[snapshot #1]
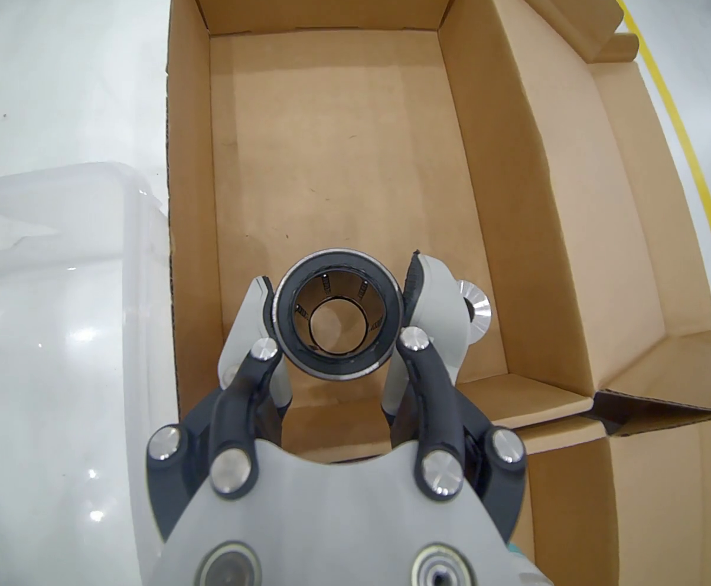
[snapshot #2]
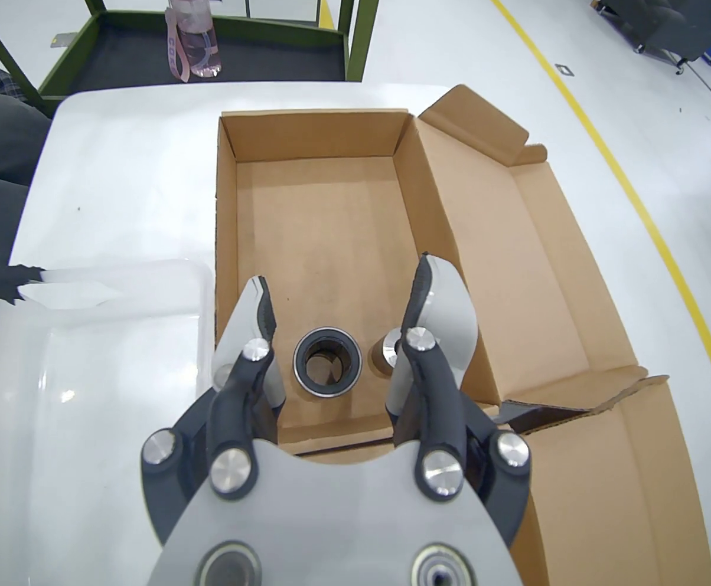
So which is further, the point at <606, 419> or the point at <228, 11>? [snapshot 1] The point at <228, 11>
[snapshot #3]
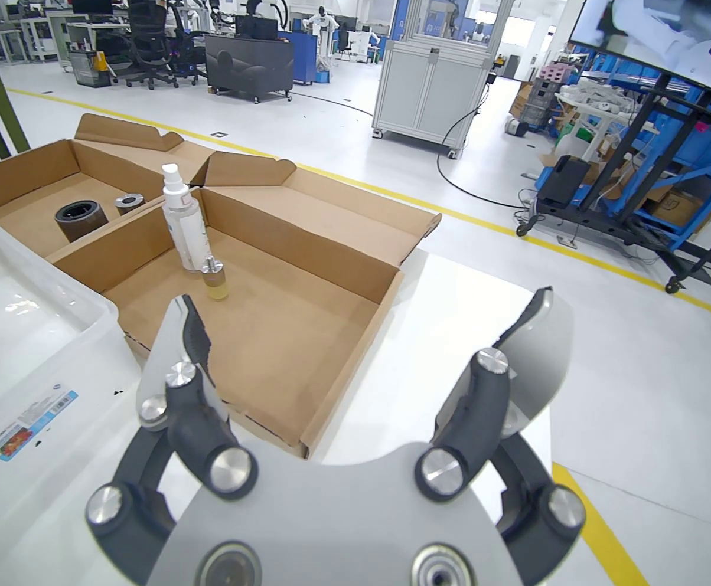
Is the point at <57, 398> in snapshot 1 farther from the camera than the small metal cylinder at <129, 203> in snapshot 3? No
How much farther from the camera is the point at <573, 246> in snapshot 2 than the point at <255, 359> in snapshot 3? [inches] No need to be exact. 3 in
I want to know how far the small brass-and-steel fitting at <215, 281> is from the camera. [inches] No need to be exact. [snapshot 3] Roughly 13 in
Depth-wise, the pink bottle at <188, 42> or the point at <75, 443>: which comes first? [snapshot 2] The point at <75, 443>
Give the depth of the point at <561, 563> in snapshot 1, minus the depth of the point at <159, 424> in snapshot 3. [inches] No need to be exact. 4 in
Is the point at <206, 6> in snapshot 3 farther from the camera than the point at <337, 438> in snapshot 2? Yes
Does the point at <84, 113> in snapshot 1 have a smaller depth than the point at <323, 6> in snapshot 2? Yes
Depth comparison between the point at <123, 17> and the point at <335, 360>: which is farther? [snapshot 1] The point at <123, 17>
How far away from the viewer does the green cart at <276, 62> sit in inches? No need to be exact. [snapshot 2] Roughly 26 in
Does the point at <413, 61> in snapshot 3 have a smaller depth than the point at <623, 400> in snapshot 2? No
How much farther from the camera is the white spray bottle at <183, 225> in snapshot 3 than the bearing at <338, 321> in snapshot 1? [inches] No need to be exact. 5 in
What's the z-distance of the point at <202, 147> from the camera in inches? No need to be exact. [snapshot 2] Roughly 13 in
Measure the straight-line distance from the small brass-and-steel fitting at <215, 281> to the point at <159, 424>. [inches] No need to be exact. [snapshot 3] Roughly 11 in
